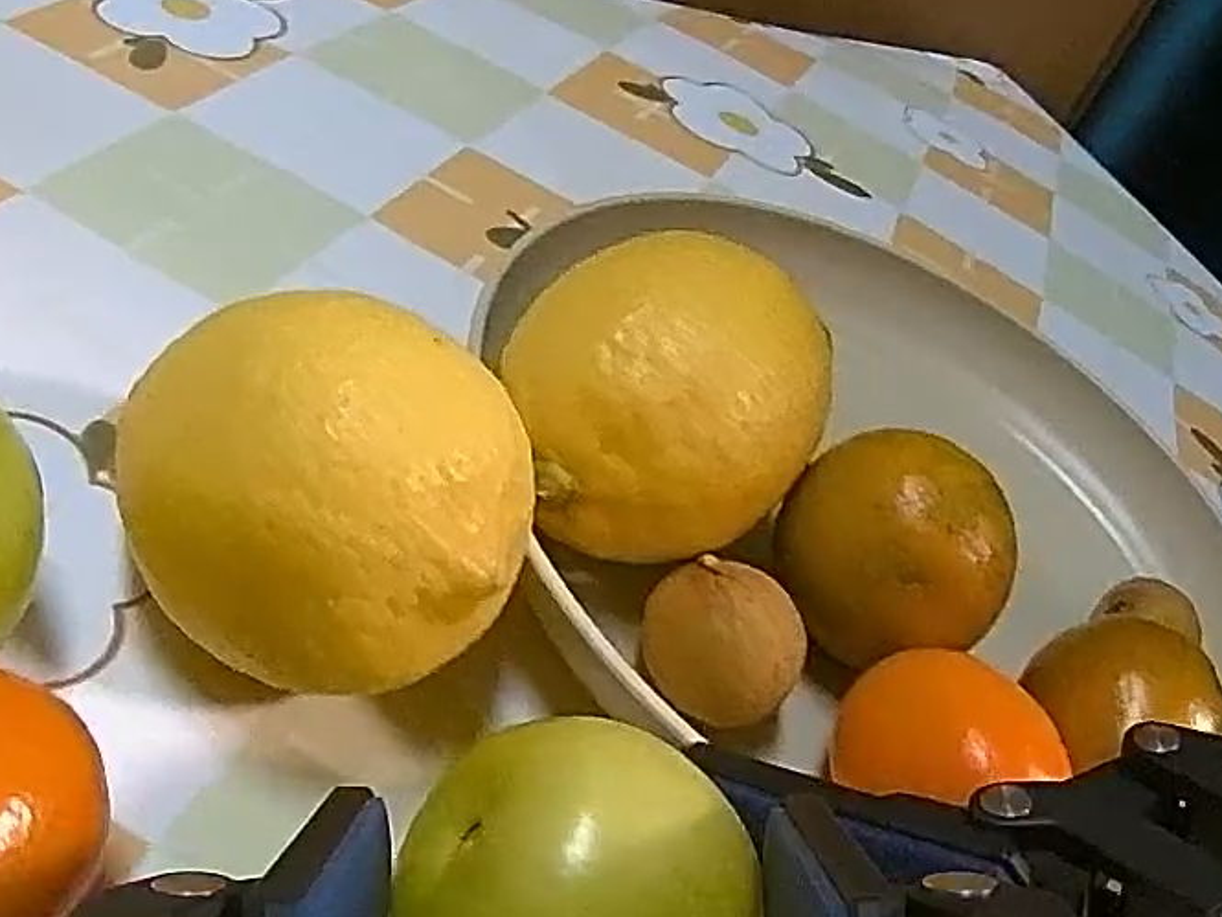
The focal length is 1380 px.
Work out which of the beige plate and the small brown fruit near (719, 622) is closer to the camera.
The small brown fruit
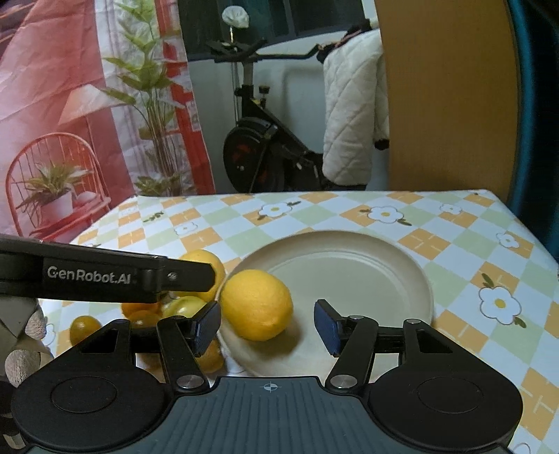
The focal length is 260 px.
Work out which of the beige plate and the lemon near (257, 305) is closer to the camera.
The lemon
